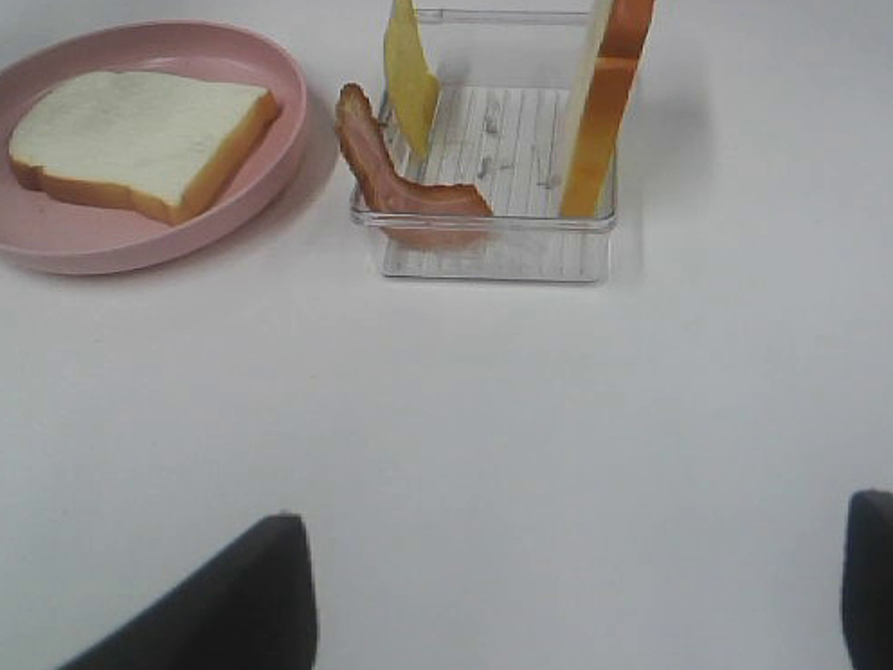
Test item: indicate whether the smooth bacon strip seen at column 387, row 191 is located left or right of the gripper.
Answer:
left
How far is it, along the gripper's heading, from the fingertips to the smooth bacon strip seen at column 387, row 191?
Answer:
about 345 millimetres
